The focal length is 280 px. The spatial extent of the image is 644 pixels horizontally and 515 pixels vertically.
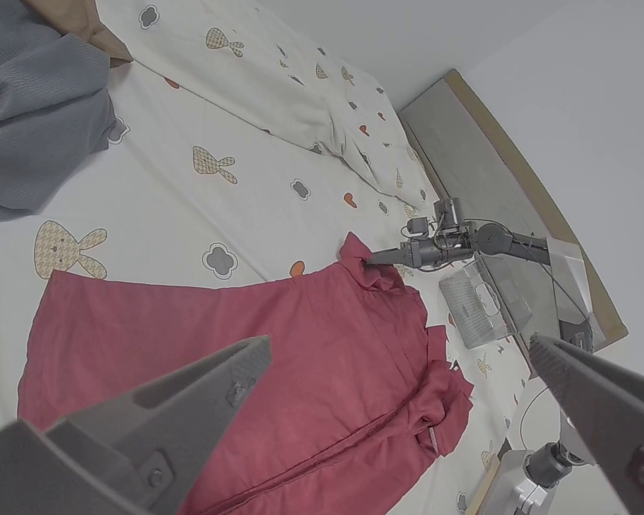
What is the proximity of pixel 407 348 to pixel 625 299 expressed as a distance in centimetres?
107.8

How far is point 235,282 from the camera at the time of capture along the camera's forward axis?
14.48 inches

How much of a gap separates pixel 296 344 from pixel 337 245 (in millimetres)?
226

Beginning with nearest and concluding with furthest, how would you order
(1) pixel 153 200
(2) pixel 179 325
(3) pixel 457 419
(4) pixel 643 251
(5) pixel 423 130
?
1. (2) pixel 179 325
2. (1) pixel 153 200
3. (3) pixel 457 419
4. (4) pixel 643 251
5. (5) pixel 423 130

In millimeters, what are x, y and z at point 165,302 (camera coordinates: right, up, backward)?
(-171, -52, -295)

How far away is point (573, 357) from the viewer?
2.44 inches

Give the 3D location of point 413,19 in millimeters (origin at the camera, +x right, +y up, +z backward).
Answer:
(326, 969, -824)

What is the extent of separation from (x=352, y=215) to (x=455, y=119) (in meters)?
0.95

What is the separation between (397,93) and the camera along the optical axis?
1233 mm

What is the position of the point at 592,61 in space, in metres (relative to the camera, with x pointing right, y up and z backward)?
(1.266, 0.922, -0.683)

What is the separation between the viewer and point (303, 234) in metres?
0.49

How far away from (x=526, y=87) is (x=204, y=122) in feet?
4.78

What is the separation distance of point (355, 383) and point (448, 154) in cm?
116.2

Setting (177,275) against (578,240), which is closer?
(177,275)

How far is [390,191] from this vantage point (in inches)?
29.92

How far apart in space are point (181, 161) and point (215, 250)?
0.14 meters

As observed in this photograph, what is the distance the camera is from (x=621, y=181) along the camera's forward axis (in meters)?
0.70

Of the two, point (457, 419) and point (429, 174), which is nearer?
point (457, 419)

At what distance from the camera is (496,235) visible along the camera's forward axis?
41.8 centimetres

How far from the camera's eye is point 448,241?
0.46 meters

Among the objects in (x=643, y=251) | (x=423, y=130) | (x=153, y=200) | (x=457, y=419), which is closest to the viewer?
(x=153, y=200)

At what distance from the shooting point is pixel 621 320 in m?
0.70

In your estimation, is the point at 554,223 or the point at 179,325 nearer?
the point at 179,325
